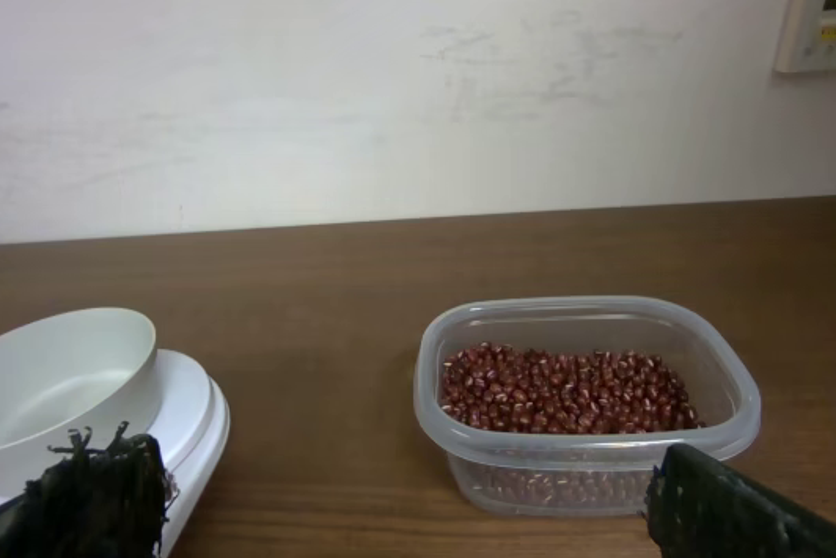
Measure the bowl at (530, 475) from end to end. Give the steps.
Physical size ~ 15.6 cm
Edges: (415, 407), (759, 407)
Size in pixels = 759 - 415 = 344 px
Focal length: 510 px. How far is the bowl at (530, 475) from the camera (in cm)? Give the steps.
Distance = focal length * physical size / size in pixels = 510 * 15.6 / 344 = 23.1 cm
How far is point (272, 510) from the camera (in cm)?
28.5
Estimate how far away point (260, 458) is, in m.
0.319
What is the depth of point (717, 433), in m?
0.215
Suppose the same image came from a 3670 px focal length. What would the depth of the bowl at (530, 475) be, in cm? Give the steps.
Distance = focal length * physical size / size in pixels = 3670 * 15.6 / 344 = 166.4 cm
